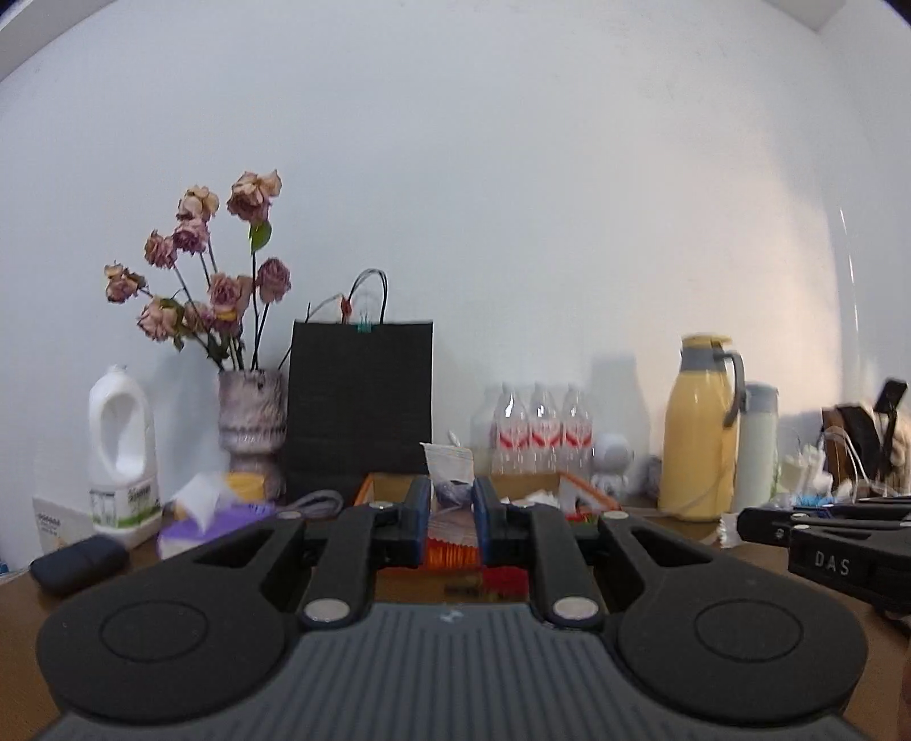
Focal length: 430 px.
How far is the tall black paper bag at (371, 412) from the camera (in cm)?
74.6
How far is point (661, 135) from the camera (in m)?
0.824
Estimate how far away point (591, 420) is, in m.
0.780
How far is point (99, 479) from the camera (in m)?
0.395
